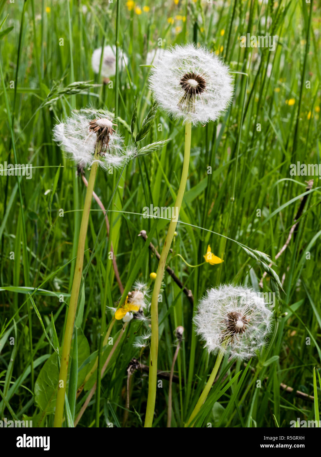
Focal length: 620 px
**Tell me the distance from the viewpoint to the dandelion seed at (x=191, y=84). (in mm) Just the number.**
340

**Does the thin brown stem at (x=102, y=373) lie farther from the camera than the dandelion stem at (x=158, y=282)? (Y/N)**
Y.

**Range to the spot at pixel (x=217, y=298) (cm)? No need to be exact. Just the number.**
37

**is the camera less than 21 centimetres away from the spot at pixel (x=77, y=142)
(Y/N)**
N.

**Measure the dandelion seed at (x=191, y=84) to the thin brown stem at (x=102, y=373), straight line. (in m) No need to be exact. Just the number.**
0.19

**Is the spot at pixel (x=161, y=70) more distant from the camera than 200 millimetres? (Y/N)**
Y.

